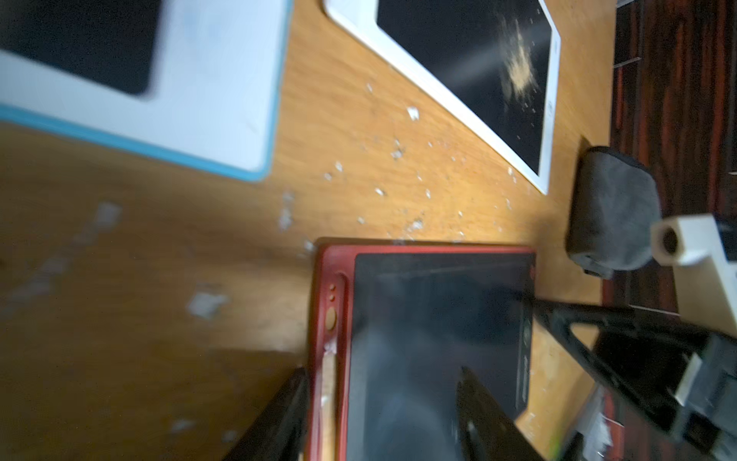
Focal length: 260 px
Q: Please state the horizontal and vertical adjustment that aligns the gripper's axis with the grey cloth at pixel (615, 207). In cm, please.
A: 29.8 centimeters right; 3.0 centimeters down
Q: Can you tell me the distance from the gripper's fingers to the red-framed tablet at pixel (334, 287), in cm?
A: 3.5 centimeters
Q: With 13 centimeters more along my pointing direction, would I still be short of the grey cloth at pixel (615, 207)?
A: yes
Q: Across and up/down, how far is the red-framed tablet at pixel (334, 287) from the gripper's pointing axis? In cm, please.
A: 1.7 centimeters left; 2.4 centimeters up
